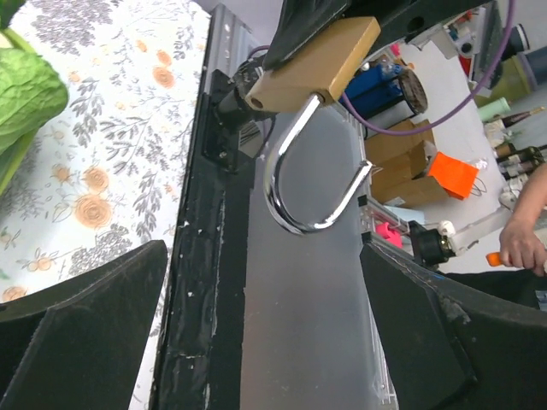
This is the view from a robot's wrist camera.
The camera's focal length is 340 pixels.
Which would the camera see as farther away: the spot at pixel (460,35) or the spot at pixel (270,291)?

The spot at pixel (460,35).

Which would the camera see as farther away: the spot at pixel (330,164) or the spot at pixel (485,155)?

The spot at pixel (485,155).

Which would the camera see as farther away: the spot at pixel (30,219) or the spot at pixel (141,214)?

The spot at pixel (141,214).

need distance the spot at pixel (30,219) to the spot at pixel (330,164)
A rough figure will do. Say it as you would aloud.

Sixty-six centimetres.

